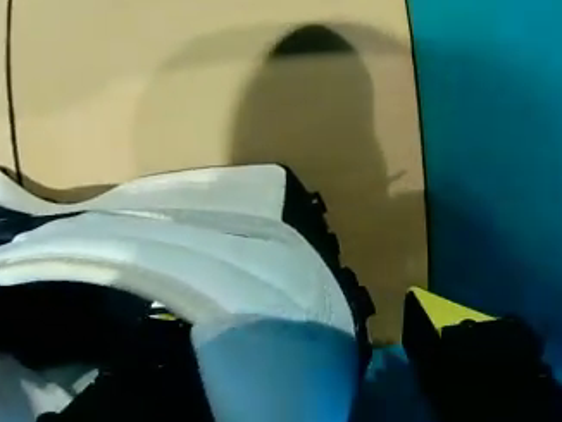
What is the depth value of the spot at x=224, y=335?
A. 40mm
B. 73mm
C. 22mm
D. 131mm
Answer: B
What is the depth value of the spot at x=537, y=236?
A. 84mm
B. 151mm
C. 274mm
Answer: A
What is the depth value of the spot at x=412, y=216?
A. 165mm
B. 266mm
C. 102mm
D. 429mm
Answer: A
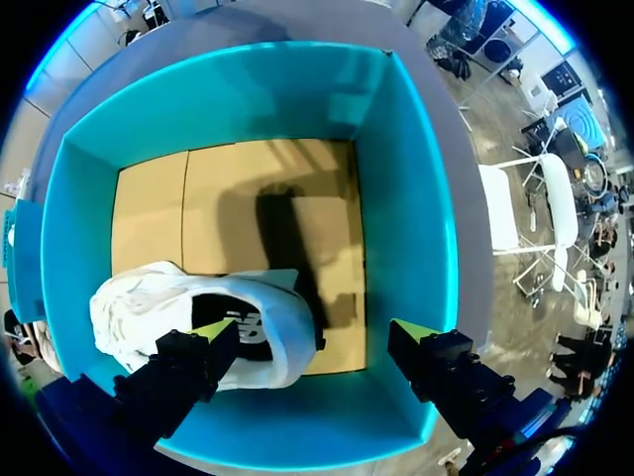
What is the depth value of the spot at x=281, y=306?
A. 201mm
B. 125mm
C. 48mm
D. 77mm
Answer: B
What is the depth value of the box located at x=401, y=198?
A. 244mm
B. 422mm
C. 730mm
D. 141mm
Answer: D
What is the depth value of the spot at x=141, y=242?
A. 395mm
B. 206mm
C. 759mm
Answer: B
